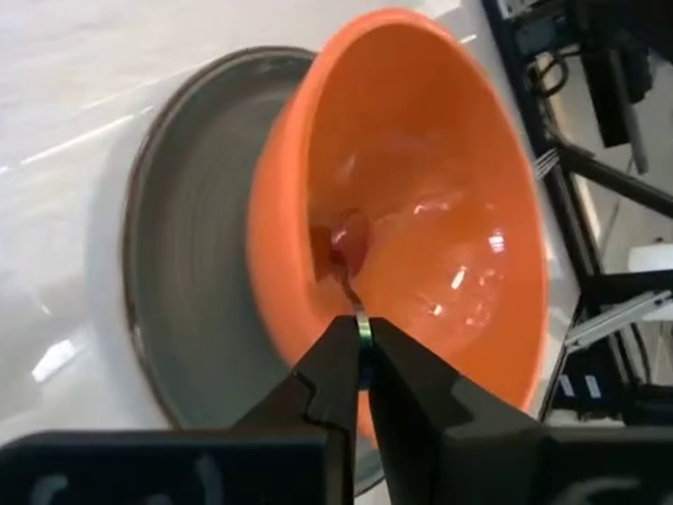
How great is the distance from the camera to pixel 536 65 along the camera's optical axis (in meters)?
0.573

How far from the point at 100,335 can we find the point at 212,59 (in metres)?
0.162

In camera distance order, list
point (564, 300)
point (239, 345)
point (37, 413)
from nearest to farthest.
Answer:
point (37, 413) → point (239, 345) → point (564, 300)

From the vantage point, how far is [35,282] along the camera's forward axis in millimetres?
180

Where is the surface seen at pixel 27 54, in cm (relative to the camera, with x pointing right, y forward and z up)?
(-13.2, 18.8, 8.5)

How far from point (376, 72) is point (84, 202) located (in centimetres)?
14.9

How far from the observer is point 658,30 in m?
0.244

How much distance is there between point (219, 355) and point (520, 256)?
193mm

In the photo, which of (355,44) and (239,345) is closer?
(355,44)

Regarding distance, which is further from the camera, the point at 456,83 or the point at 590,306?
the point at 590,306

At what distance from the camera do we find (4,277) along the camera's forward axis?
17.3 cm

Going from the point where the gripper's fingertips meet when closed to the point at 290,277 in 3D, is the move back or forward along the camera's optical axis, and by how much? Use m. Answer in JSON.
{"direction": "forward", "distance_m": 0.039}

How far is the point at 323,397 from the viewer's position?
2.60 inches

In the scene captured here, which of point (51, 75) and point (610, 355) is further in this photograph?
point (610, 355)

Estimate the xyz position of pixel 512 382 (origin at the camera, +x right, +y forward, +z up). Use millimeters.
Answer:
(98, 256, -73)

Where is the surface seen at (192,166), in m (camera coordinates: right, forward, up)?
(-0.074, 0.229, 0.044)

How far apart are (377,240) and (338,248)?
0.114 ft

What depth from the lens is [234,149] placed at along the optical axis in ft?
0.826

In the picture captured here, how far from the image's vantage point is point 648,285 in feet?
2.007

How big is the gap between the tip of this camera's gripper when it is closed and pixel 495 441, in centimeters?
6.7

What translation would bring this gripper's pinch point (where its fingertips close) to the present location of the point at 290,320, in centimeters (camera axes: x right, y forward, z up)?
(-2.1, 4.4, -0.3)

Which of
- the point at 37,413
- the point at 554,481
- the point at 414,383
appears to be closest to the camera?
the point at 554,481

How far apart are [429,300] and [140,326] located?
6.83 inches

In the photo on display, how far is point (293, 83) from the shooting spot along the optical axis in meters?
0.278

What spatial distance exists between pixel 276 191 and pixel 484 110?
6.64 inches

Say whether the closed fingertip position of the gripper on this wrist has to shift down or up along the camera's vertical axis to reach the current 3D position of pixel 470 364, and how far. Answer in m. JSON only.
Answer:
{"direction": "down", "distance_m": 0.046}

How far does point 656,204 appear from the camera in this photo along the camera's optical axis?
1.814 ft
